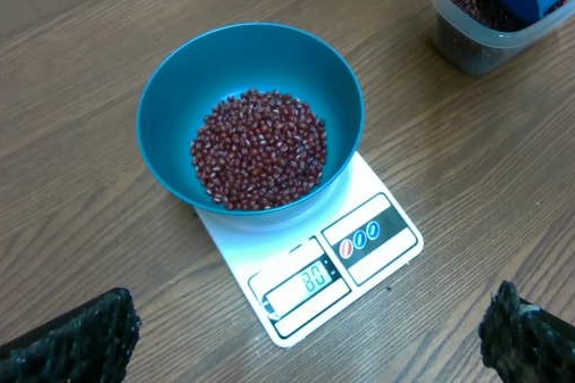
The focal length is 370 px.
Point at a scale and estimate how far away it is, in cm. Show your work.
Location: (309, 254)
Edges: (236, 281), (388, 190)
Size in pixels = sqrt((388 - 236)^2 + (281 - 190)^2) = 177 px
Actual size: about 15.3 cm
Depth = focal length * actual size / size in pixels = 370 * 15.3 / 177 = 32.0 cm
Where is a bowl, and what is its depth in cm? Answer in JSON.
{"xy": [266, 57], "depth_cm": 32.8}
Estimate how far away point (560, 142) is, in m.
0.38
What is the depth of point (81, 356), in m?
0.07
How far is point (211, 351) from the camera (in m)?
0.30
